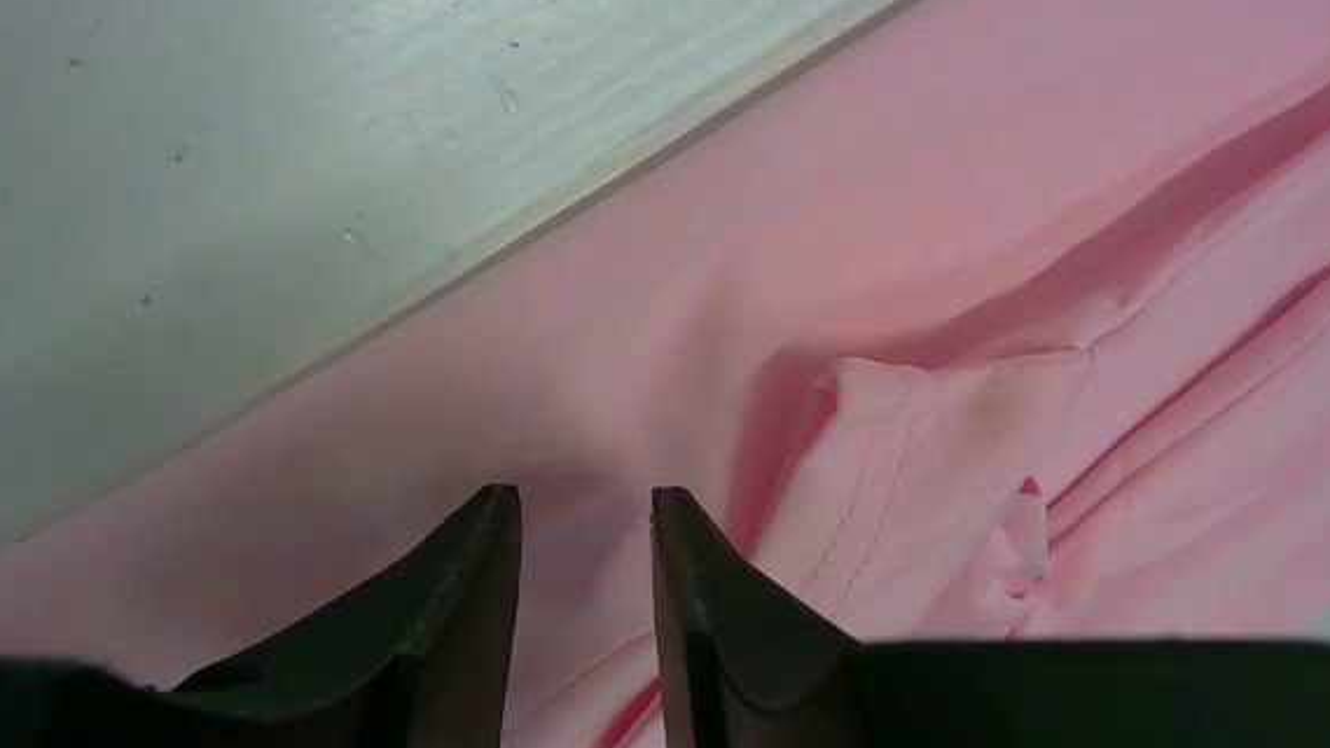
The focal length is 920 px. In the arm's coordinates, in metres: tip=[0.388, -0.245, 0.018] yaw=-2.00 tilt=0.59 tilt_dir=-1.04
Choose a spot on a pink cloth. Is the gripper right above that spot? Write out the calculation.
Pink cloth: pixel (982, 323)
Where the gripper would land: (573, 492)
Gap right in the image ≈ 0.078 m
Gap up in the image ≈ 0.022 m
Image right, in the arm's axes = (cos(yaw), sin(yaw)) = (cos(-2.00), sin(-2.00)) = (-0.416, -0.909)
Image up, in the arm's axes = (-sin(yaw), cos(yaw)) = (0.909, -0.416)
Move = gap right × image right + gap up × image up = 0.078 × (-0.416, -0.909) + 0.022 × (0.909, -0.416) = (-0.012, -0.080) m
New position = tip + move = (0.388, -0.245) + (-0.012, -0.080) = (0.376, -0.325) m
Length of the move = √((-0.012)² + (-0.080)²) = 0.081 m
Lined up (within 0.02 m)? 0.081 ≥ 0.02, so no
